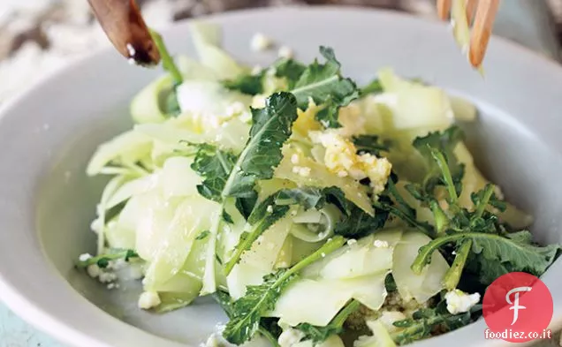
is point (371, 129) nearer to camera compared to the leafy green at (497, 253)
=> no
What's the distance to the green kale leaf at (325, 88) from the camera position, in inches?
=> 23.2 in
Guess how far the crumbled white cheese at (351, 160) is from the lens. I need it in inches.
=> 21.6 in
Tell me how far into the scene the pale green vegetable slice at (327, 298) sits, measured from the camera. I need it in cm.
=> 51.8 cm
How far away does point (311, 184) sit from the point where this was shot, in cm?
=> 54.1 cm
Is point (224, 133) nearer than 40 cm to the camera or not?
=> no
